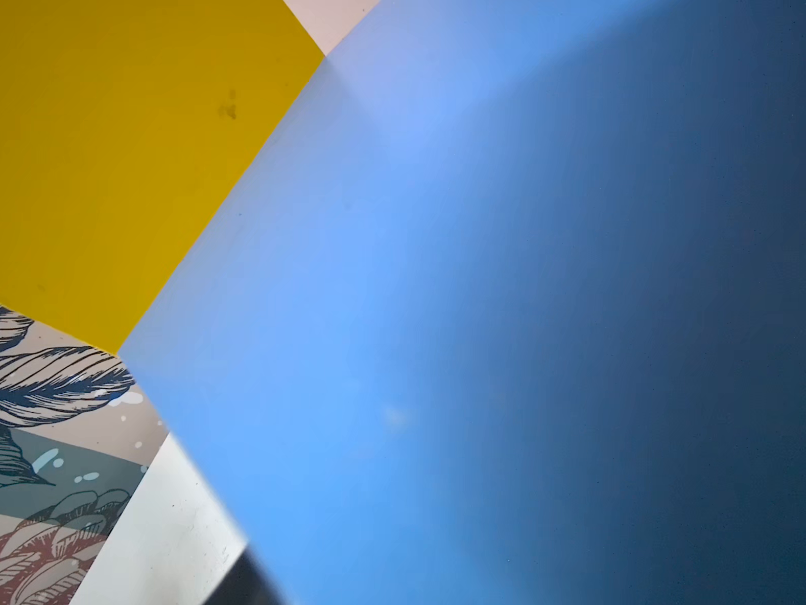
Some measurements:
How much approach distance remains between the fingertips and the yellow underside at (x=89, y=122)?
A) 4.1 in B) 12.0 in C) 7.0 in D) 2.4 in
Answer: A) 4.1 in
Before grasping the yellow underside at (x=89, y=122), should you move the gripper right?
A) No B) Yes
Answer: A) No
